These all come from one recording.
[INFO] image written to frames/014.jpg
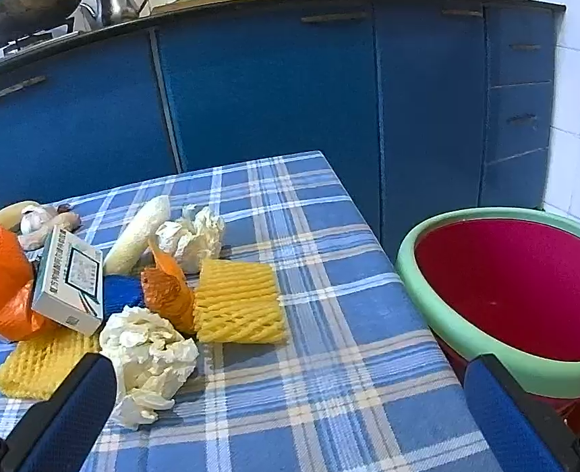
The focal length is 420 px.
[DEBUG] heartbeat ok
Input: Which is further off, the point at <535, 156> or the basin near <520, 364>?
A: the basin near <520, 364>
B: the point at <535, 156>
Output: B
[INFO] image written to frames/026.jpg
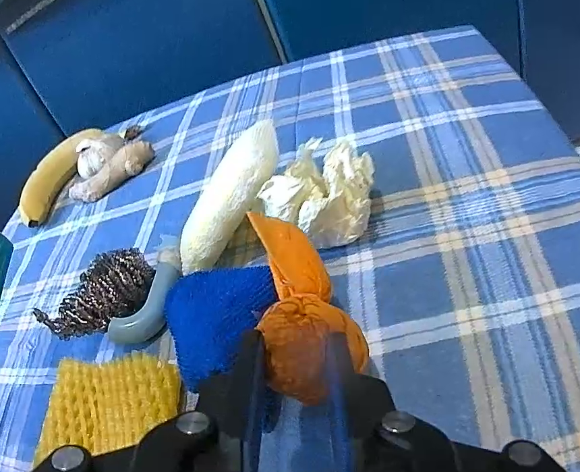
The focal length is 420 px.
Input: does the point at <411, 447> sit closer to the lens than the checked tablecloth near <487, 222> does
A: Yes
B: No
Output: A
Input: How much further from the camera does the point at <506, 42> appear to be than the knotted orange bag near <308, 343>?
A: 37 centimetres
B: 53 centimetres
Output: B
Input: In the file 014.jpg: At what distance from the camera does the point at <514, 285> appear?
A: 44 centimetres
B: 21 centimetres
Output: A
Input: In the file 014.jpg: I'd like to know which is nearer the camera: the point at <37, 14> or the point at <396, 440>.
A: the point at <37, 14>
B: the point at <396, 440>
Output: B
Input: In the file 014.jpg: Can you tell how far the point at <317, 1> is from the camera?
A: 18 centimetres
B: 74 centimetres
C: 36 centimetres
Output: B
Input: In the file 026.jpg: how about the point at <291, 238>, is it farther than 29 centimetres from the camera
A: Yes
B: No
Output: B
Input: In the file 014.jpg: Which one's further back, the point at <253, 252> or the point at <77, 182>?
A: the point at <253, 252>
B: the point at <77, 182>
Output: B
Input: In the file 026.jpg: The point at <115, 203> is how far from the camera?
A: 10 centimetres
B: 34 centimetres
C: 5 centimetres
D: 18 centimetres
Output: B
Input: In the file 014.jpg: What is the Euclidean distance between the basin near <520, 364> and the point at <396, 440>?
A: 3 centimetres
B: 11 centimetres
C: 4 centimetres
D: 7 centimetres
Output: B
